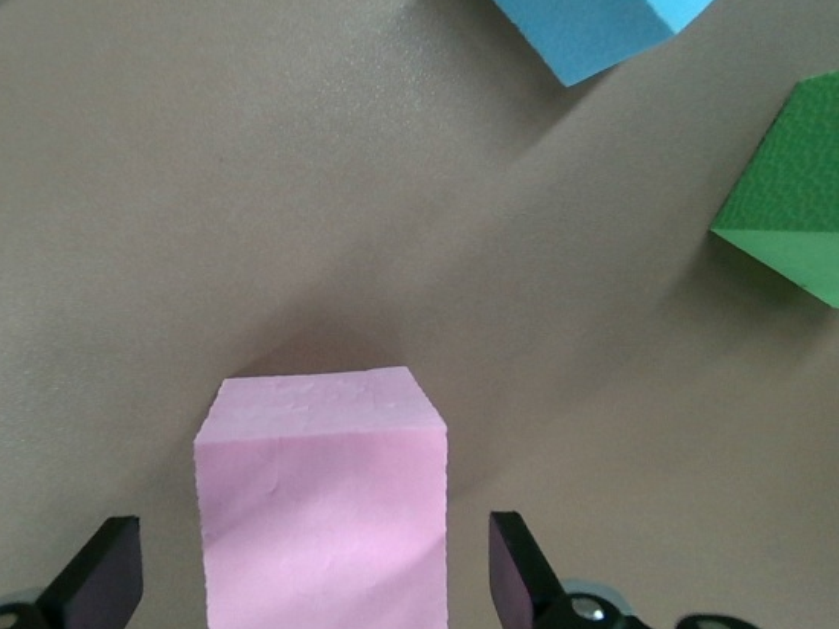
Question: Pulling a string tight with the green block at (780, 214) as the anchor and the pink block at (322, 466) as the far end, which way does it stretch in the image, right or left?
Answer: Left

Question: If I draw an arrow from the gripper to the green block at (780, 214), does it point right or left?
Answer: Right

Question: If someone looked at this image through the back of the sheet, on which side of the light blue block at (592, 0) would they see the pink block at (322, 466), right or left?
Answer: Right

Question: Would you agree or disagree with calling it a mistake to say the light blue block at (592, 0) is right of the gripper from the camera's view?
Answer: Disagree

